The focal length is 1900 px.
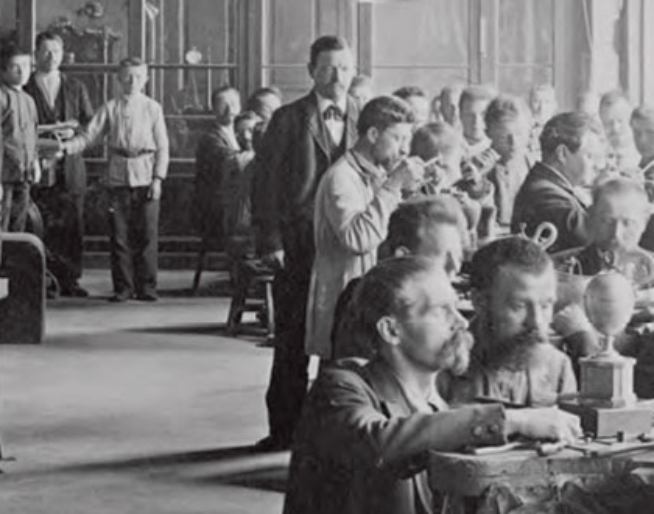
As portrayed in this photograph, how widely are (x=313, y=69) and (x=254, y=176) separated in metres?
0.50

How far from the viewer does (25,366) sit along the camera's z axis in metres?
9.60

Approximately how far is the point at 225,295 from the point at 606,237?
790 cm

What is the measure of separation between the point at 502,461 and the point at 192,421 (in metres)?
5.01

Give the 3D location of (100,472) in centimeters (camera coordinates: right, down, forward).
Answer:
(-82, 78, 686)

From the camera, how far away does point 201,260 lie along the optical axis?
1309 cm

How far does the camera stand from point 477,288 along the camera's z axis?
4054 millimetres

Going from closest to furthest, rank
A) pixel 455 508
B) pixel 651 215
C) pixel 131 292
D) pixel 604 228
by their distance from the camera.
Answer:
pixel 455 508
pixel 604 228
pixel 651 215
pixel 131 292

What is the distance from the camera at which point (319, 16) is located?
15.1m

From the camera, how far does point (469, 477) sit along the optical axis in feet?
10.1

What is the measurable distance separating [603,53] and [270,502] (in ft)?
29.3

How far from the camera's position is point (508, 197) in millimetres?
8366

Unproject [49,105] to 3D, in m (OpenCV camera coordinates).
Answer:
(-1.91, -1.04, 13.08)

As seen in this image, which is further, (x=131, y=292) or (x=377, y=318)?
(x=131, y=292)

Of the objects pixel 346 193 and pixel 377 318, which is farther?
pixel 346 193

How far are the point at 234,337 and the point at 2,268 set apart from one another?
4.70 feet

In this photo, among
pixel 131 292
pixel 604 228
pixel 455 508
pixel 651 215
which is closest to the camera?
pixel 455 508

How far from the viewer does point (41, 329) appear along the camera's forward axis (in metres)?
10.5

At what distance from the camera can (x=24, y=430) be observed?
25.4 ft

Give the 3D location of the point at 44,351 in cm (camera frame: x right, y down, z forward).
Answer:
(-152, 51, 1020)

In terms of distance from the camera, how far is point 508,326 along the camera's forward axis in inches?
159

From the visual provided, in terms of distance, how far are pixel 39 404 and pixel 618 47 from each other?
7.25 metres

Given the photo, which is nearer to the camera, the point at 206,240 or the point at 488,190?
the point at 488,190
